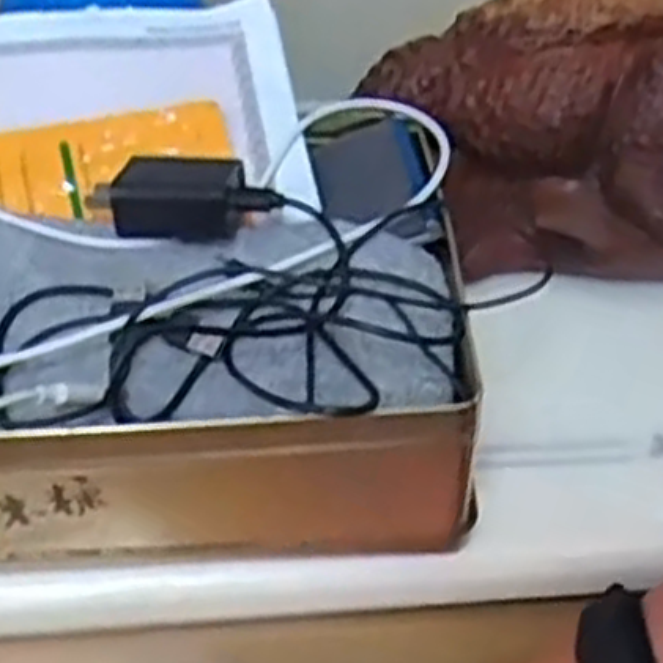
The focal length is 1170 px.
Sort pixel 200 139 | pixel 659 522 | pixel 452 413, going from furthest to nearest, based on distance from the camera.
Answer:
pixel 200 139 → pixel 659 522 → pixel 452 413

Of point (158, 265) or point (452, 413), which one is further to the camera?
point (158, 265)

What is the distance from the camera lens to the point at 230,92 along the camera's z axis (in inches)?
21.65

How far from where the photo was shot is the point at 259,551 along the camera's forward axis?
42.8cm

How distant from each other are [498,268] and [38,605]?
0.923 ft

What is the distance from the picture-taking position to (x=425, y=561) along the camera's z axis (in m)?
0.44

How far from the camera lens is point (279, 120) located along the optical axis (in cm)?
54.0

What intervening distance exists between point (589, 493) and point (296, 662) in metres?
0.17

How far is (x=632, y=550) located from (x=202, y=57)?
298 mm

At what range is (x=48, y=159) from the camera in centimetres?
50.9

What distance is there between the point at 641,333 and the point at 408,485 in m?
0.21

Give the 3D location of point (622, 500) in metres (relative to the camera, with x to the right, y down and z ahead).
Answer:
(0.117, 0.068, 0.465)

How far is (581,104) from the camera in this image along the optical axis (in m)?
0.56

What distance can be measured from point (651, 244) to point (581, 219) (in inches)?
1.40

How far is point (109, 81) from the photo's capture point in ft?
1.81

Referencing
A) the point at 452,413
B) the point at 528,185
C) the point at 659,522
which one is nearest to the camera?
the point at 452,413

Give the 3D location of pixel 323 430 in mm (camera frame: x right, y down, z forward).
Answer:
(-3, 33, 389)

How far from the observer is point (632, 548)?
1.461 ft

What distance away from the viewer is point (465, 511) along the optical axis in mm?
435

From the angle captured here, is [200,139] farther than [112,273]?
Yes

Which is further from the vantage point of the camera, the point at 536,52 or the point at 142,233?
the point at 536,52

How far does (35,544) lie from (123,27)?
260mm

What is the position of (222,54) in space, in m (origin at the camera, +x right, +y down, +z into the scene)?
(-0.050, -0.128, 0.558)
